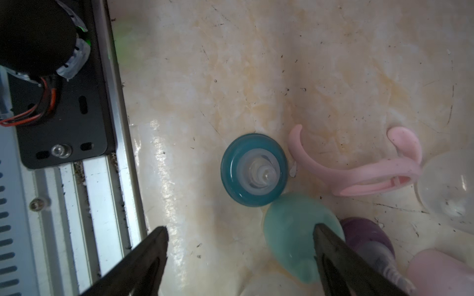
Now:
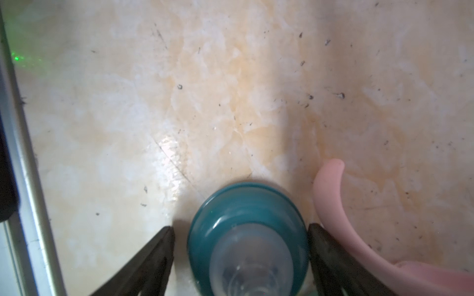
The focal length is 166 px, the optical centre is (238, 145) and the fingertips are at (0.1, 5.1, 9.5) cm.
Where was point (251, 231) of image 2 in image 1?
[257, 151]
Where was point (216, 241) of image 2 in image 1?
[240, 158]
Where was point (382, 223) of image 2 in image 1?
[329, 161]
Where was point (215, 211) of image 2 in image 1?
[235, 147]
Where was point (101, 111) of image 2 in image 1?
[169, 92]
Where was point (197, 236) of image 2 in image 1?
[226, 164]
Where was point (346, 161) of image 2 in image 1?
[307, 125]
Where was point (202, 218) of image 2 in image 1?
[227, 154]
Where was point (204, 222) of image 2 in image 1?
[229, 155]
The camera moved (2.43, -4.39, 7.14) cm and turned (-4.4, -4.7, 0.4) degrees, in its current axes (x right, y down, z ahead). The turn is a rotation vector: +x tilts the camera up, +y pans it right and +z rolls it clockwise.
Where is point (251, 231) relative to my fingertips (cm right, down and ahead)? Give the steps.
Match in image 1: (257, 151)
Lens distortion: small
Corrected for the turn = (257, 151) rotated by (4.4, 4.7, -0.4) degrees = (271, 138)
Parallax in y = 138 - 231 = -93 px
Pixels from centre = 138 - 145 = -7 px
Depth = (focal length * move down - pixels from centre * move ahead) / parallax = (166 * (-4.39) - (-7) * 7.14) / (-93) = (-728.74 - (-49.98)) / (-93) = -678.76 / (-93) = 7.3 cm
Right of the camera ~ 0.6 cm
Down from the camera ~ 3.5 cm
Offset = (right, down, depth) - fingertips = (0.6, 3.5, 7.3) - (0.1, 5.1, 9.5) = (0.5, -1.6, -2.2) cm
Is that point where the fingertips would close? no
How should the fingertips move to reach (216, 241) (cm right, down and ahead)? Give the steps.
Match in image 1: (240, 158)
Lens distortion: small
Corrected for the turn = (240, 158) rotated by (4.4, 4.7, -0.4) degrees = (254, 145)
Parallax in y = 145 - 241 = -96 px
Pixels from centre = 145 - 145 = 0 px
Depth = (focal length * move down - pixels from centre * move ahead) / parallax = (166 * (-4.39) - 0 * 7.14) / (-96) = (-728.74 - 0) / (-96) = -728.74 / (-96) = 7.6 cm
Right of the camera ~ -1.0 cm
Down from the camera ~ 4.1 cm
Offset = (right, down, depth) - fingertips = (-1.0, 4.1, 7.6) - (0.1, 5.1, 9.5) = (-1.1, -1.0, -1.9) cm
Is that point where the fingertips would close? maybe
